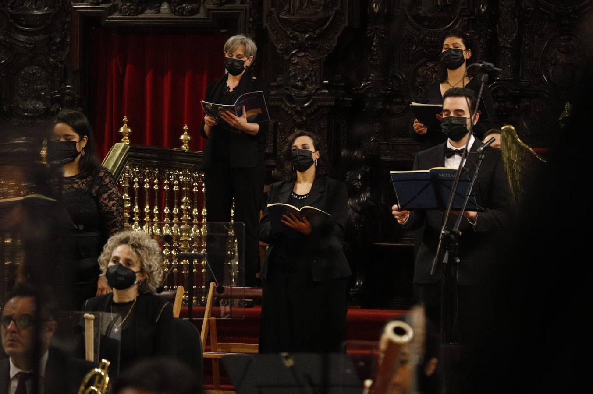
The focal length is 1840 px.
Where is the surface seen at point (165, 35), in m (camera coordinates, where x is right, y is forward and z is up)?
(-1.41, 19.66, 1.73)

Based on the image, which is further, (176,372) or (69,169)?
(69,169)

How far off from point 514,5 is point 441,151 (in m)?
6.47

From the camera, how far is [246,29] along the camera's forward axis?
18031mm

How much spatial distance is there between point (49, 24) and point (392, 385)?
57.5 ft

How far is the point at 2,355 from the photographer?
9.23 ft

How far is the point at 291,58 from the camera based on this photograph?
16969 mm

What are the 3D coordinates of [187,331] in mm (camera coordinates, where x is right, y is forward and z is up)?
(-489, 8227, -602)

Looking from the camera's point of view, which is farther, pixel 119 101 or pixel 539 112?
pixel 119 101

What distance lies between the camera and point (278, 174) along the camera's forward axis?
16828mm

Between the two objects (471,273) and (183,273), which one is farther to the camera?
(183,273)

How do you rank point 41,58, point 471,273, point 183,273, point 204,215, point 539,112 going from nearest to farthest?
point 539,112 < point 471,273 < point 183,273 < point 204,215 < point 41,58

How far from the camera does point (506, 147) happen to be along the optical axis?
8.85 meters

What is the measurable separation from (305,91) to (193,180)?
2138mm

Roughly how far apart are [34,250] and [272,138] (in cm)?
1552

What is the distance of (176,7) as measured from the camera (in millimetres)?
18828

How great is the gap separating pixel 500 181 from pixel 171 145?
34.4ft

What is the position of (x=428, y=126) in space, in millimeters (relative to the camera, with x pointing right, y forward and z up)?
(798, 11109, 426)

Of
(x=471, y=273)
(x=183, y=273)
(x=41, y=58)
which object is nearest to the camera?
(x=471, y=273)

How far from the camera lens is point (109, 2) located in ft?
62.7

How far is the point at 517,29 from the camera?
16.2 metres

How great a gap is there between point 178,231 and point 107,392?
746 cm

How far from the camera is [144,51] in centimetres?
1987
